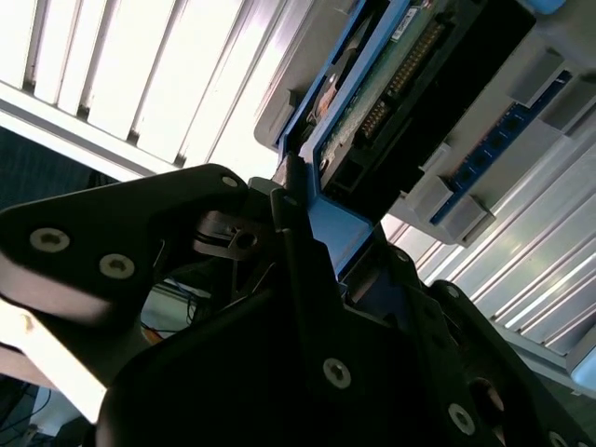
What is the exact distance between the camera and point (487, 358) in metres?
0.102

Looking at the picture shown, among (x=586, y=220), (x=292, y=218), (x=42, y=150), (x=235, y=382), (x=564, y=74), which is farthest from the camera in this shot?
(x=42, y=150)

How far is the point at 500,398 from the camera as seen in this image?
9.4cm

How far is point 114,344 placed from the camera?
0.224ft

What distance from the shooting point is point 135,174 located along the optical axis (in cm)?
30.9

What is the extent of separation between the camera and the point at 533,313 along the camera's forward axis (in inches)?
15.29

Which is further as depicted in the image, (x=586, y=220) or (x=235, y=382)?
(x=586, y=220)

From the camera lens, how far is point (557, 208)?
32.0 cm

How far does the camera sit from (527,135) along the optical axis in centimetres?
27.9

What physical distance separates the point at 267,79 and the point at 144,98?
9.5 cm

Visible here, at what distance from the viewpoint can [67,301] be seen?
0.214 feet

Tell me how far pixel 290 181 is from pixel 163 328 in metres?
1.377

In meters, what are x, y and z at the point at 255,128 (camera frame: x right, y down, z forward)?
(-0.032, -0.070, 0.283)

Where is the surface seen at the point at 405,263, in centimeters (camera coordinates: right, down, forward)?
(3.6, 1.4, 12.3)

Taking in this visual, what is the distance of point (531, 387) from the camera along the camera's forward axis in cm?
9.2

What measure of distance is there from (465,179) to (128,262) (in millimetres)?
267

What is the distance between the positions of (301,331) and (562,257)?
37.6 centimetres

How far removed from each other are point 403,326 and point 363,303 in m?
0.031

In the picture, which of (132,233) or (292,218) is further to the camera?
(292,218)

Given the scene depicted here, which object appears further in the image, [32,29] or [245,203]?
[32,29]

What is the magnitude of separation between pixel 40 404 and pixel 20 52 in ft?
6.198

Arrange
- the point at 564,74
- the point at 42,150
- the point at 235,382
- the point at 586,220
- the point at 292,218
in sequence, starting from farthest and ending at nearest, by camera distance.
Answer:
the point at 42,150 → the point at 586,220 → the point at 564,74 → the point at 292,218 → the point at 235,382

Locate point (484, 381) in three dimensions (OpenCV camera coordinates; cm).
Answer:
(5.1, 4.3, 9.9)
